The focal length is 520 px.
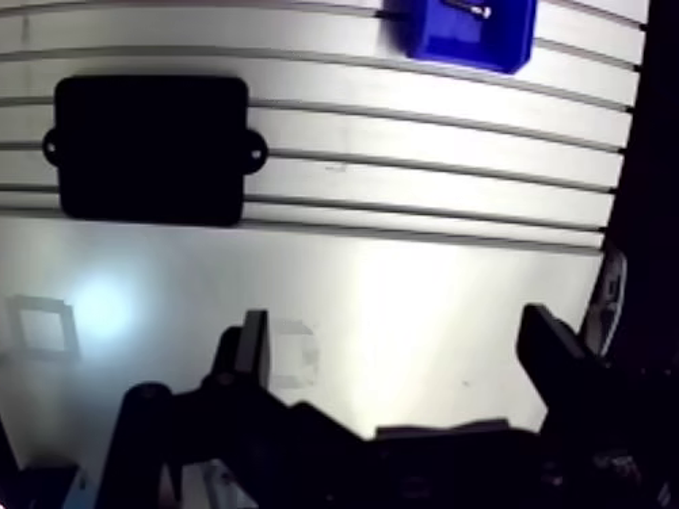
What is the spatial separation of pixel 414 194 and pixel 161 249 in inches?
10.83

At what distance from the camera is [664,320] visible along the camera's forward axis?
6.021 feet

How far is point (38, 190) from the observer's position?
509 millimetres

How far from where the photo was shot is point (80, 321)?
565 millimetres

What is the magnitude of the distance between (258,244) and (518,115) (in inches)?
12.12

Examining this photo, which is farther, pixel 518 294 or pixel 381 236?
pixel 518 294

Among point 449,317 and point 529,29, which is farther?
point 449,317

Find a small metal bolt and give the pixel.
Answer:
[468, 7]

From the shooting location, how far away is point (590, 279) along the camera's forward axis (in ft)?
1.923

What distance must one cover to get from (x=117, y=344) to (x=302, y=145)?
0.326 meters

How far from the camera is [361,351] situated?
0.604 m

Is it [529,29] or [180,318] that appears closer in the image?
[529,29]

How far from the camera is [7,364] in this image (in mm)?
585

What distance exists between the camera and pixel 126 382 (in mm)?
604

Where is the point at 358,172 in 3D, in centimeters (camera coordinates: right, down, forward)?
(2.0, -8.4, 52.9)

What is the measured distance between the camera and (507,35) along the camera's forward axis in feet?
1.451

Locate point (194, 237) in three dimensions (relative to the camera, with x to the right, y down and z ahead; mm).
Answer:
(-152, -18, 535)

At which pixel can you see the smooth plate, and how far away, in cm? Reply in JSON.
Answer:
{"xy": [411, 291], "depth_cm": 57.8}

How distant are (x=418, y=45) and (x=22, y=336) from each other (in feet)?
1.873
